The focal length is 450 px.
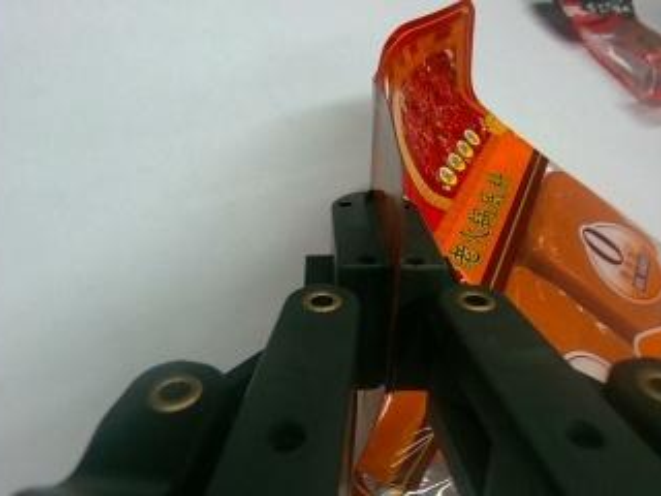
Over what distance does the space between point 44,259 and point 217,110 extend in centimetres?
9.9

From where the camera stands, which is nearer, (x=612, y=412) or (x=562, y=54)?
(x=612, y=412)

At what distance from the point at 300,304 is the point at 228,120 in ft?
0.49

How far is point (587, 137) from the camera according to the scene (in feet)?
0.89

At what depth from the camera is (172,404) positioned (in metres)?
0.06

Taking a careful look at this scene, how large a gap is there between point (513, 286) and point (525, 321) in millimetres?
83

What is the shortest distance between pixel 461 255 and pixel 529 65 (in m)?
0.23

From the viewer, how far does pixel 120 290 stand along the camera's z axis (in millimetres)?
148

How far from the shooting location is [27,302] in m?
0.14

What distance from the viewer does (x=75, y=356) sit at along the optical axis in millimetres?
133

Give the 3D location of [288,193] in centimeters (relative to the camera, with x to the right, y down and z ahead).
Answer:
(-1.8, -2.3, 18.9)

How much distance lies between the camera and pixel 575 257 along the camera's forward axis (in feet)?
0.54

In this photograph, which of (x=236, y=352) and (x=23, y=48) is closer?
(x=236, y=352)

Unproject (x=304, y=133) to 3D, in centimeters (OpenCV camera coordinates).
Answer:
(-1.2, -5.4, 21.2)

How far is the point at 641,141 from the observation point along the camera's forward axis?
11.17 inches

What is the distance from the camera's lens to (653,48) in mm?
320

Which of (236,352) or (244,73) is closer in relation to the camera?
(236,352)
